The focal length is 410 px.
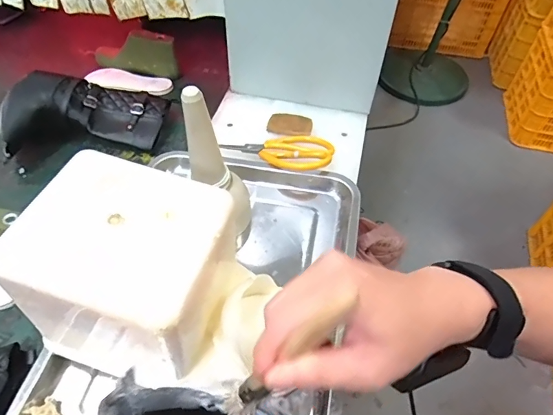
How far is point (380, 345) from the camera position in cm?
20.6

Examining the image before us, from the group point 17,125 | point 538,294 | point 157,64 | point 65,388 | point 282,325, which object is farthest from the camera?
point 157,64

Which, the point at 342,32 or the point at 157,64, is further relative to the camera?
the point at 157,64

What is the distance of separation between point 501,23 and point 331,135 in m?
2.29

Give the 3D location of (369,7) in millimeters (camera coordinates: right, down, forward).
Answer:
(130, -280, 576)

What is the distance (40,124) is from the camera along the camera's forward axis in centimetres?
62.0

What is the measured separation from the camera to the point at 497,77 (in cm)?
226.7

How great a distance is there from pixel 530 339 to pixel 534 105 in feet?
6.22

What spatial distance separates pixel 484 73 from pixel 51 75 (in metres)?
2.38

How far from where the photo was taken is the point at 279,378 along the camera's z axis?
205mm

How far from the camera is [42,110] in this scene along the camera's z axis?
0.61 metres

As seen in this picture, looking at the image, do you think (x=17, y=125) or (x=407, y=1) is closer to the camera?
(x=17, y=125)

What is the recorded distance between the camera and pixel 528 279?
278 mm

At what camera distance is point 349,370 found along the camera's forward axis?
0.21 meters

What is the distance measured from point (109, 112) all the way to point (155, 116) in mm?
74

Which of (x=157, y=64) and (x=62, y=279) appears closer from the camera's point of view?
(x=62, y=279)

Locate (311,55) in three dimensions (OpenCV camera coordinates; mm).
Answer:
(55, -241, 652)

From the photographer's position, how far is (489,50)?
8.174ft

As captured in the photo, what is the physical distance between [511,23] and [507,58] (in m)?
0.26

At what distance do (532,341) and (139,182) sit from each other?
0.31 metres

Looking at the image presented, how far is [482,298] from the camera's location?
0.24 metres

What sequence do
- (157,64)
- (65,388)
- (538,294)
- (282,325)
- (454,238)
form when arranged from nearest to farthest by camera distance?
(282,325), (538,294), (65,388), (157,64), (454,238)

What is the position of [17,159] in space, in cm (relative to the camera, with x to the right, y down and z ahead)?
(-41.5, -7.7, 65.8)
